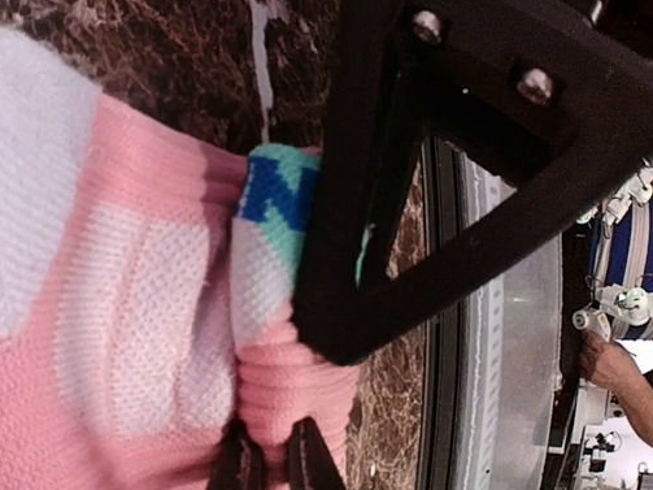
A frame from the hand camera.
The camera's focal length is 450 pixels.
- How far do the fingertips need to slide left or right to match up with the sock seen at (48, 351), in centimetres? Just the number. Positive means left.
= 3.6
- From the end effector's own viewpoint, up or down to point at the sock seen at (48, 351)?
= up
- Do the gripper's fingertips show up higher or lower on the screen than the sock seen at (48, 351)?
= lower
